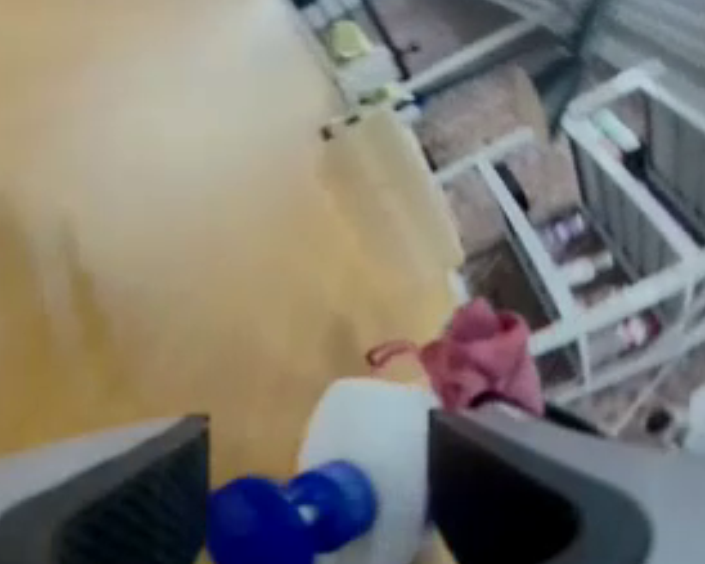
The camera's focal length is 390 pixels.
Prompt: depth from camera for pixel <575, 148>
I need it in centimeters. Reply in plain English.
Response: In this image, the depth of pixel <575, 148> is roughly 157.4 cm.

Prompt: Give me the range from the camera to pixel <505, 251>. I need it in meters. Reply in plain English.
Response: Pixel <505, 251> has a depth from the camera of 2.058 m.

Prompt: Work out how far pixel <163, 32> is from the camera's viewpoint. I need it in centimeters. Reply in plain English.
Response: Looking through the camera, pixel <163, 32> is about 21.1 cm away.

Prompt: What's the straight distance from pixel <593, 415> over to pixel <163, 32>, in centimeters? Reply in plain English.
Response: The Euclidean distance from pixel <593, 415> to pixel <163, 32> measures 177.5 cm.

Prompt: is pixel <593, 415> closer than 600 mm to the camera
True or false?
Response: False

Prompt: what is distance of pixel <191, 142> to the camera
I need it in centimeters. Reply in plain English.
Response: From the viewpoint of this photo, pixel <191, 142> is 20.7 cm away.

